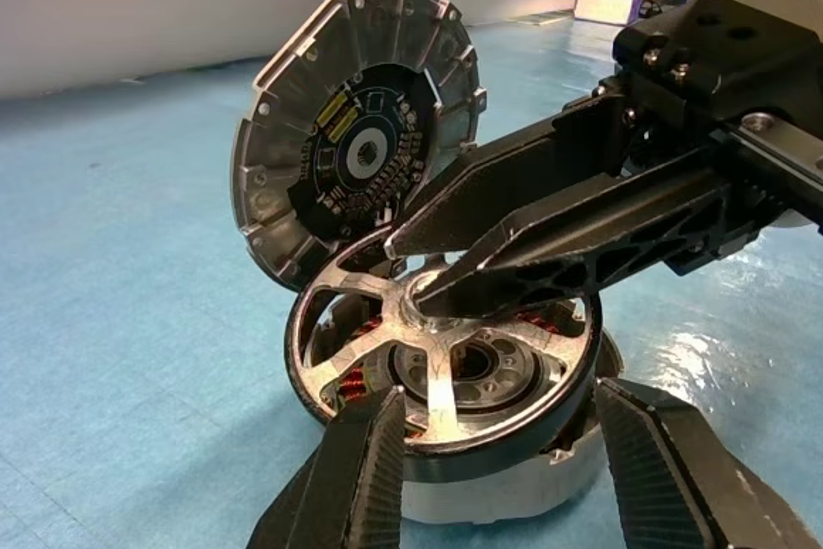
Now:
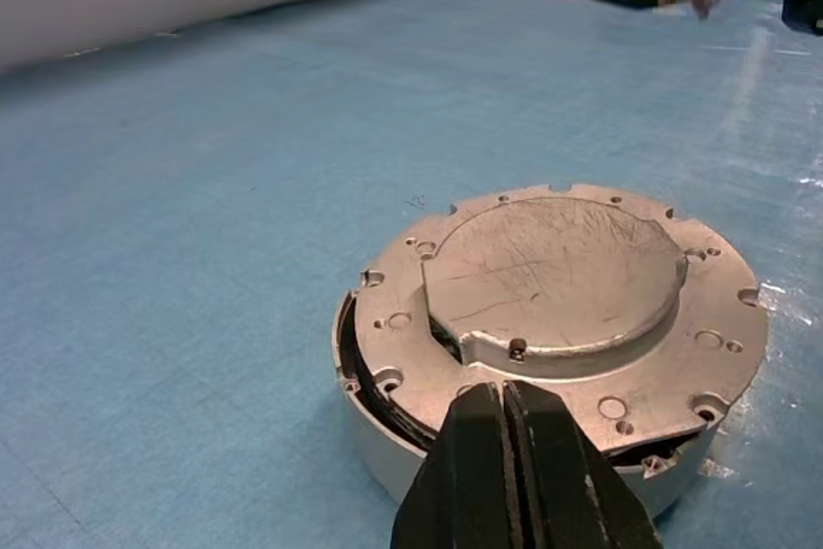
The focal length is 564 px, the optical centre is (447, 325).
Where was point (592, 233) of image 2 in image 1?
hidden
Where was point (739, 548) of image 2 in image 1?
hidden
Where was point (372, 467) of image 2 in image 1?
hidden
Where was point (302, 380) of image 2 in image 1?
[274, 402]
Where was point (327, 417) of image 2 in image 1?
[296, 432]
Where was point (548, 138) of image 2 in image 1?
hidden
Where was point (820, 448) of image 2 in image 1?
hidden
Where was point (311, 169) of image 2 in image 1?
hidden
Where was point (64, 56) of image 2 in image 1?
[28, 95]
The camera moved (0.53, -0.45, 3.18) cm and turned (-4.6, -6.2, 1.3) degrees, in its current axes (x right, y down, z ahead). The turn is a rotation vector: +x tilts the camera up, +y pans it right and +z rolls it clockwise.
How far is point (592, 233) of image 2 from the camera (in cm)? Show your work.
In image 1: hidden, so can't triangulate
Estimated depth: about 13.8 cm
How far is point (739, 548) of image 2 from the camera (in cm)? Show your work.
In image 1: hidden, so can't triangulate
Estimated depth: about 12.3 cm
